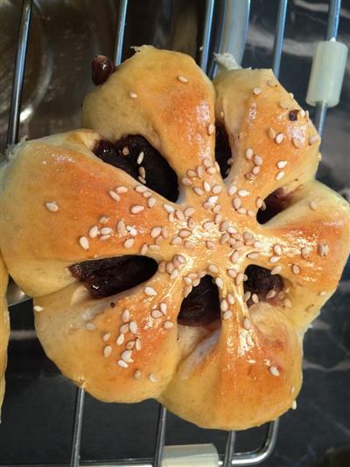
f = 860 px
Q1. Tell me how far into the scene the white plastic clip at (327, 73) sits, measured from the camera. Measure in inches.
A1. Its depth is about 10.0 inches.

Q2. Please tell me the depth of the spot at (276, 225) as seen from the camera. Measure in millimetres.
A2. Roughly 217 millimetres.

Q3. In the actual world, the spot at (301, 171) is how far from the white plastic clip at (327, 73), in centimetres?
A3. Best guess: 4.7 centimetres.

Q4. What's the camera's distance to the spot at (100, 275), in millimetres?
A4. About 213 millimetres from the camera.

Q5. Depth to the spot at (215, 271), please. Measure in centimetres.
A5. About 21.0 centimetres from the camera.

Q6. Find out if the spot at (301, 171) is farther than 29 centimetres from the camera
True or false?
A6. false

